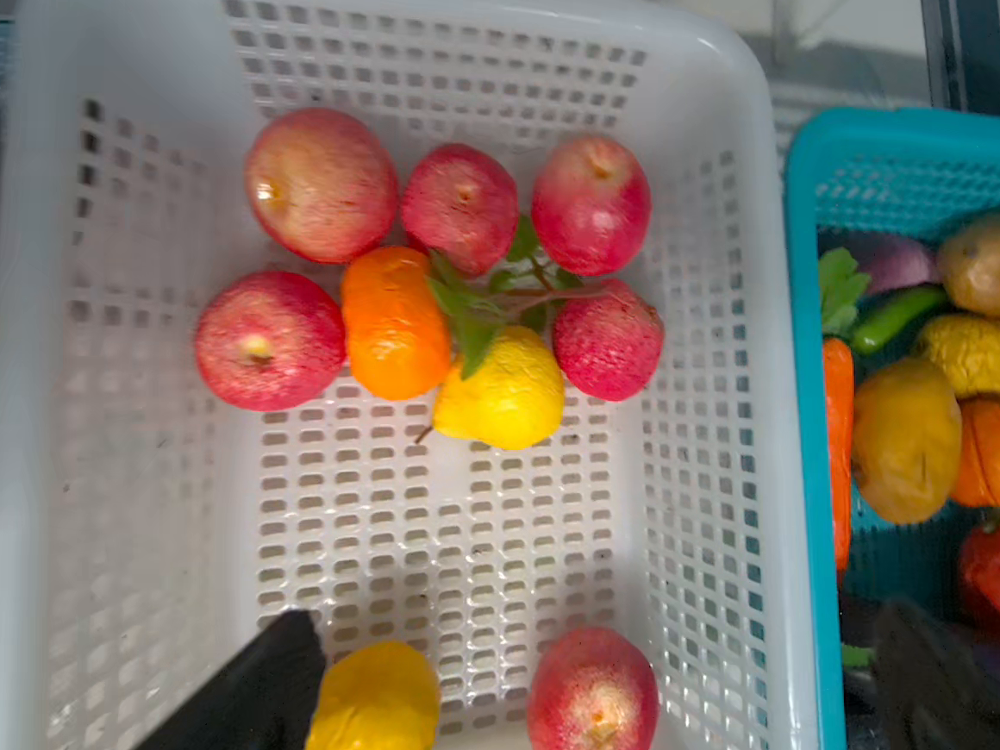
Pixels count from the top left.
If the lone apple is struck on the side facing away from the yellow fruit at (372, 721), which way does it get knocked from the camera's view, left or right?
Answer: Left.
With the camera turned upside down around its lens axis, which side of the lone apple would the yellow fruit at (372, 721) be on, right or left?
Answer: Right.
